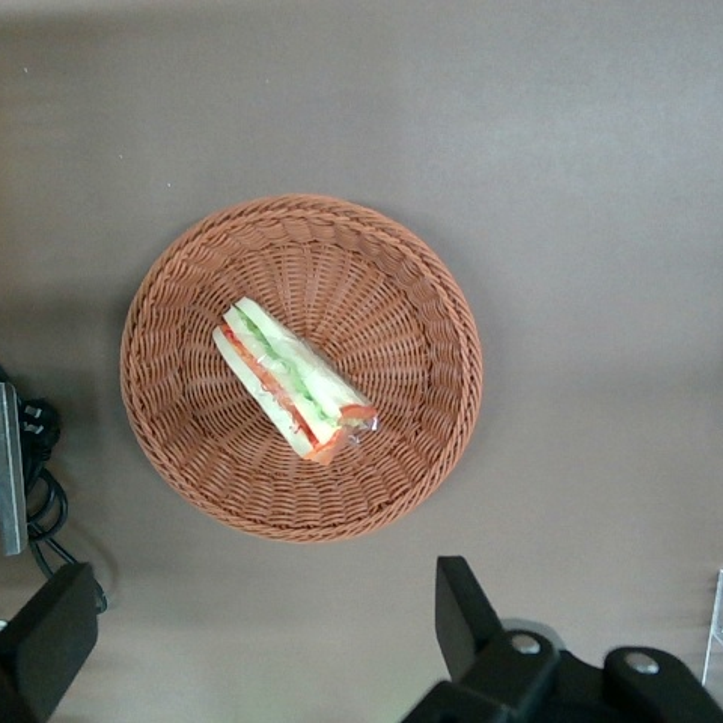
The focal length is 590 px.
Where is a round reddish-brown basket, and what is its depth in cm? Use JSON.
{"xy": [420, 318], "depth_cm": 50.1}
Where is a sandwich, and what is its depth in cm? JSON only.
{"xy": [294, 378], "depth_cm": 43.3}
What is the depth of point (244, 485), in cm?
54.0
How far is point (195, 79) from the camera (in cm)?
46.3
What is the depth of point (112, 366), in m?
0.53
